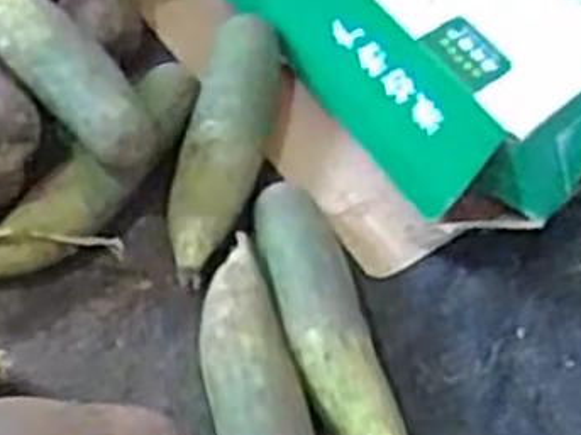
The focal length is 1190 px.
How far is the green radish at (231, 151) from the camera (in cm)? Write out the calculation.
Edges: (261, 17), (184, 285)
True span ≈ 19.4 cm
Span in the image = sqrt((261 - 184)^2 + (285 - 17)^2) = 279 px
Depth = focal length * true span / span in the image = 1190 * 19.4 / 279 = 82.7 cm
